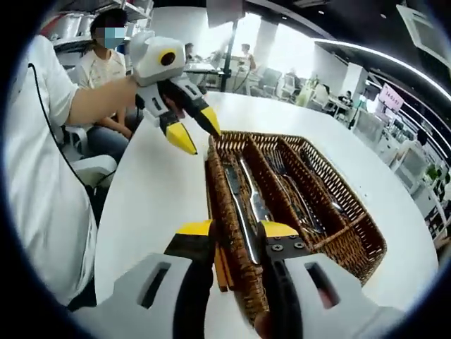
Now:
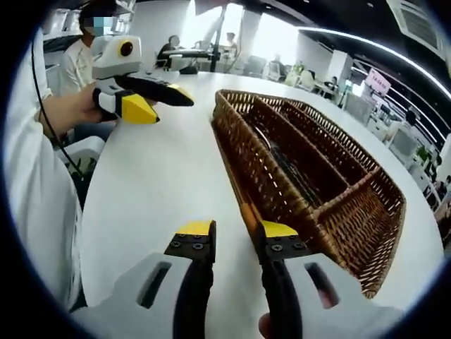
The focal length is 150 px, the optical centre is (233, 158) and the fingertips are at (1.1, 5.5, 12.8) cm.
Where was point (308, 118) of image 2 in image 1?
[299, 160]
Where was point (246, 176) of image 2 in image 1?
[222, 223]
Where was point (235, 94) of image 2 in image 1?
[230, 134]
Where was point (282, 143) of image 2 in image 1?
[265, 190]
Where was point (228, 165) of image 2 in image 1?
[210, 209]
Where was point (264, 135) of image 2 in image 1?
[251, 179]
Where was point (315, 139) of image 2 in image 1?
[304, 182]
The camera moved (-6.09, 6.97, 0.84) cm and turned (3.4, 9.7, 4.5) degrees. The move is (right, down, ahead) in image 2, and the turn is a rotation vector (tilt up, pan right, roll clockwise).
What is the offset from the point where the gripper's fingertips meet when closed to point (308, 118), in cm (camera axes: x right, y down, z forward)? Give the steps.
Match in image 1: (299, 160)
Lens distortion: too large to triangulate
Depth ≈ 26.1 cm
Right of the camera ≈ 14.6 cm
Down from the camera ≈ -7.9 cm
From the fingertips = (right, down, depth) − fingertips = (14.6, -7.9, 26.1) − (1.1, 5.5, 12.8) = (13.5, -13.4, 13.3) cm
If I closed now, would that point be between the fingertips? no
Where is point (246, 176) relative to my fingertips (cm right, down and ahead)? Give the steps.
Match in image 1: (222, 223)
Lens distortion: too large to triangulate
Depth ≈ 16.6 cm
Right of the camera = (x − centre x) × depth / focal length = (246 − 233) × 16.6 / 150 = 1.4 cm
Down from the camera = (y − centre y) × depth / focal length = (176 − 158) × 16.6 / 150 = 2.0 cm
From the fingertips = (right, down, depth) − fingertips = (1.4, 2.0, 16.6) − (1.1, 5.5, 12.8) = (0.3, -3.5, 3.8) cm
If I closed now, would that point be between the fingertips? no
